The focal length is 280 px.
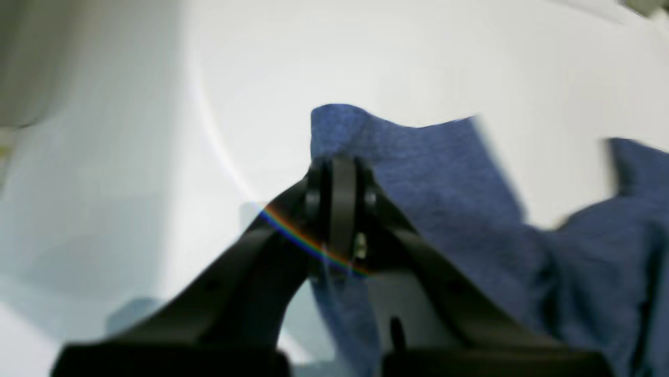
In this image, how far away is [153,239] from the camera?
0.720ft

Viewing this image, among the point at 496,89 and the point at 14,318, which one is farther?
the point at 496,89

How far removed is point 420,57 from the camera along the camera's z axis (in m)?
0.326

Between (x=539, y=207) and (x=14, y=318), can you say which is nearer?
(x=14, y=318)

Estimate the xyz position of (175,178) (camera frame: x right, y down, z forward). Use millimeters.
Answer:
(-138, -11, 237)

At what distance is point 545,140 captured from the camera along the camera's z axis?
324mm

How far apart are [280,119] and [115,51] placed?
0.167 metres

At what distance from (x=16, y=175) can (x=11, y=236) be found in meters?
0.049

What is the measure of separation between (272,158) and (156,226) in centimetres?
10.7

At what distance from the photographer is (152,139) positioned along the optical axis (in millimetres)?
244

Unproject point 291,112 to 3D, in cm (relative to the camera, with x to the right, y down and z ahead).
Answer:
(-4.7, -7.7, 27.5)

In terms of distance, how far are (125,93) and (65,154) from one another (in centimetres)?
7.0

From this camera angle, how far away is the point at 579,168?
32.1 centimetres

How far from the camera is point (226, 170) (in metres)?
0.246

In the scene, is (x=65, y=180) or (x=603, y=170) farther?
(x=603, y=170)

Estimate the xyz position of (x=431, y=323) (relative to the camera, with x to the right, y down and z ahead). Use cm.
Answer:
(2.0, 2.9, 6.1)

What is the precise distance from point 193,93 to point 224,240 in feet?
0.463

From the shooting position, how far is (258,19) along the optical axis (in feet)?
0.990

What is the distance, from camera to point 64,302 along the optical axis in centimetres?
19.6

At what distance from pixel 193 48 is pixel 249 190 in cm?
15.9

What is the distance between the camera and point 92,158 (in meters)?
0.231
